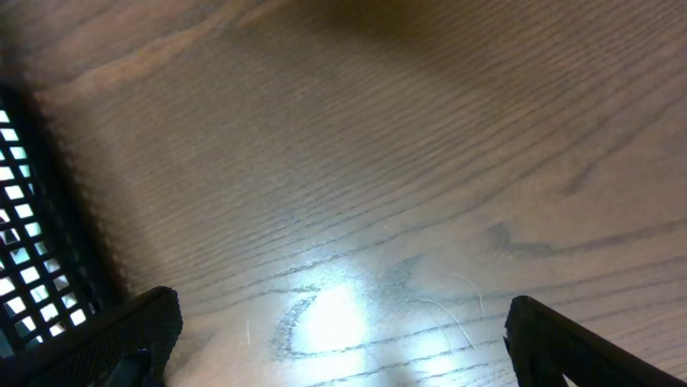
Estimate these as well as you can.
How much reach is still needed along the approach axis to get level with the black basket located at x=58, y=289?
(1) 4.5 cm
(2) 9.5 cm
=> 2
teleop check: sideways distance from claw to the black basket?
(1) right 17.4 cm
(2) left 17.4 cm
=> 2
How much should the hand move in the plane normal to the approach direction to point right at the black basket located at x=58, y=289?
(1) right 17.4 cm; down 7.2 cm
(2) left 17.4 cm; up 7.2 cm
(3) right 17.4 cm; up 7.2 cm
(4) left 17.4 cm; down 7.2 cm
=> 4
